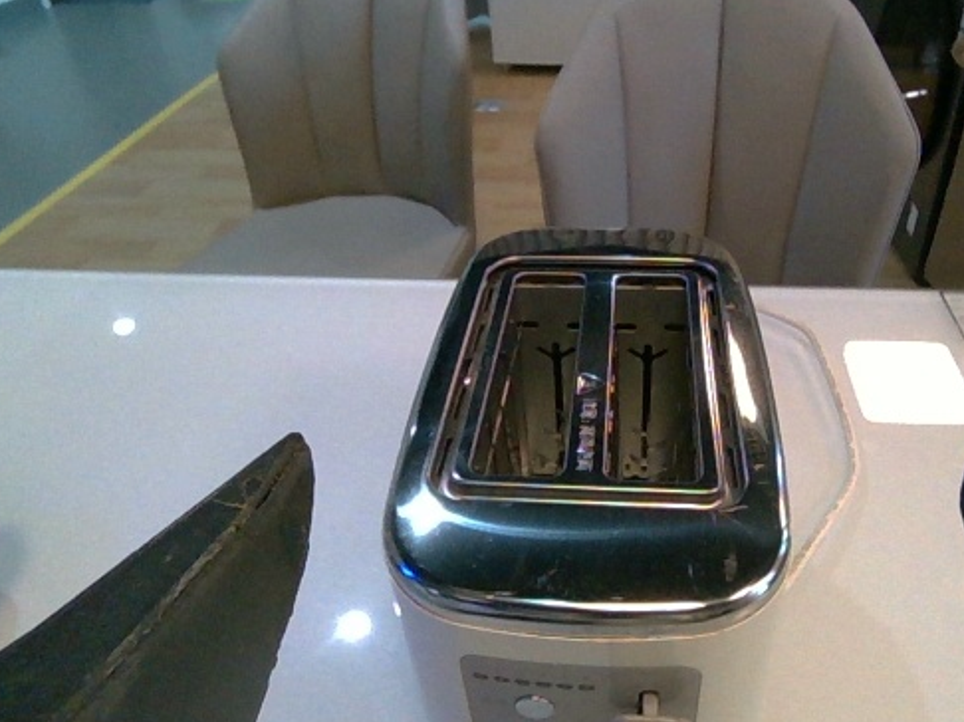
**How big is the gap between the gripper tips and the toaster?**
189mm.

